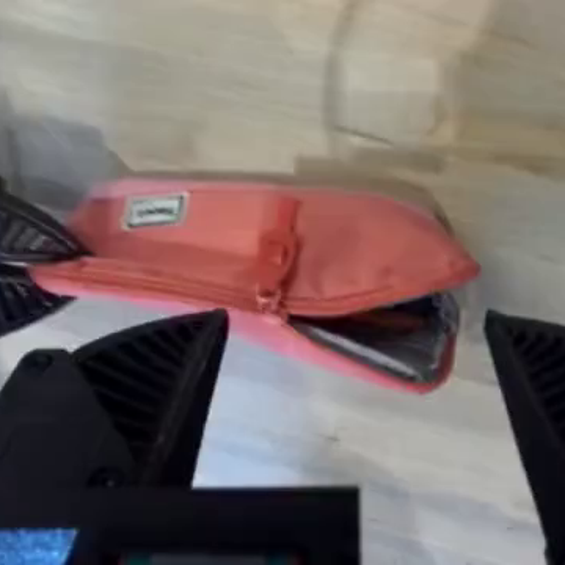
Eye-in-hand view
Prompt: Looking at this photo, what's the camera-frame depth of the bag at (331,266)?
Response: 0.271 meters

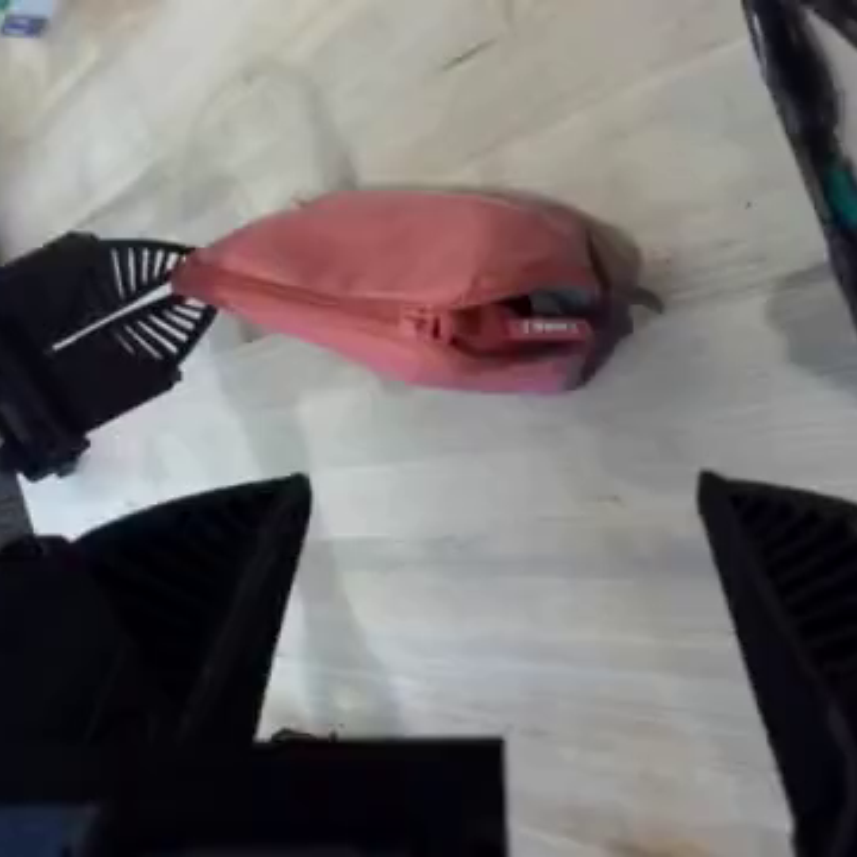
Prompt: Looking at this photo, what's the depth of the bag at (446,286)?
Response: 0.327 meters

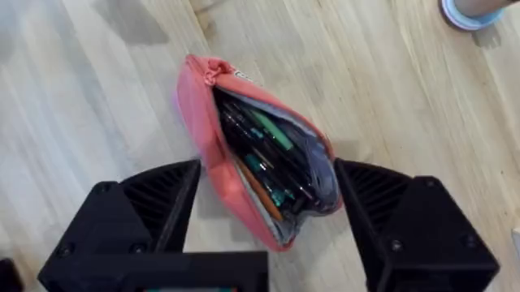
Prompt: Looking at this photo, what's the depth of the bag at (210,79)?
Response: 0.264 meters

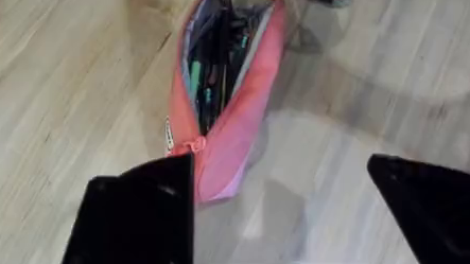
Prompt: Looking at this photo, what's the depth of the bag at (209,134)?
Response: 0.341 meters

